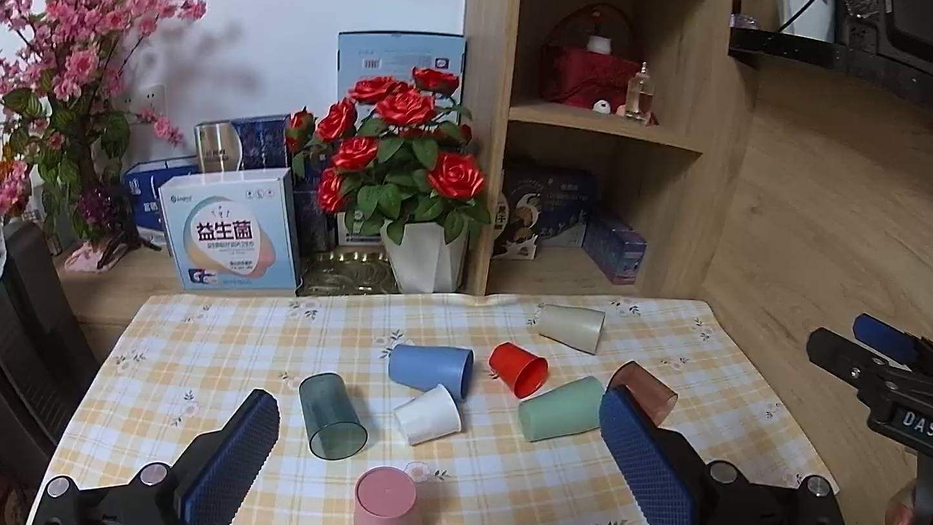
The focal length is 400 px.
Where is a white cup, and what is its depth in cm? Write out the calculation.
Location: (430, 416)
Opposite edges: (401, 427), (456, 405)
Span in pixels = √((456 - 401)² + (427 - 405)²) = 59 px
Physical span ≈ 7.0 cm
Distance = focal length × physical span / span in pixels = 400 × 7.0 / 59 = 47.5 cm
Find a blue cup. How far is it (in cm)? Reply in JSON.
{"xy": [419, 366], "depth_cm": 51.6}
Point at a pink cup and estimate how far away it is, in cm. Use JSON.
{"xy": [387, 513], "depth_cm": 28.7}
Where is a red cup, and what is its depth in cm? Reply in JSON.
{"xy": [520, 370], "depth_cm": 51.8}
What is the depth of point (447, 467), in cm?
44.0
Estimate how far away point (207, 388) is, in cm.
50.2
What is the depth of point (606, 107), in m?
0.725
